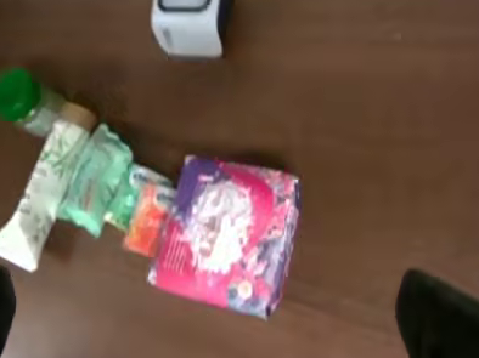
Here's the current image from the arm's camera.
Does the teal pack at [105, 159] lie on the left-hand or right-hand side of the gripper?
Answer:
left
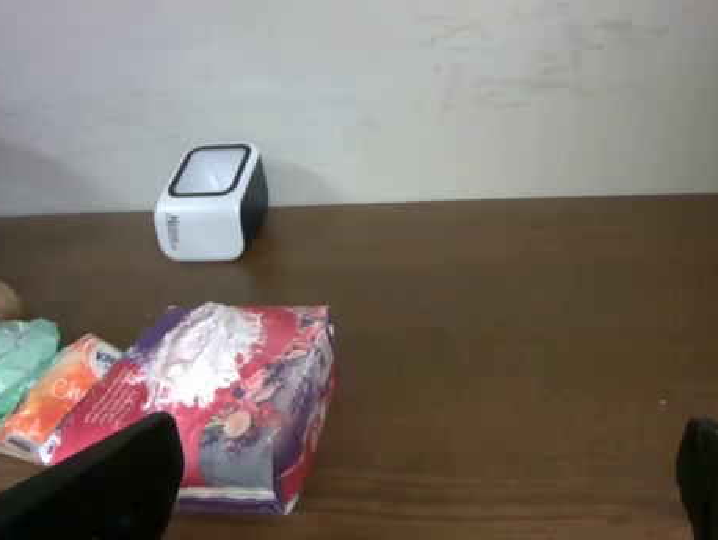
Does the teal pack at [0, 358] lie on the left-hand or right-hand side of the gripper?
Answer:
left
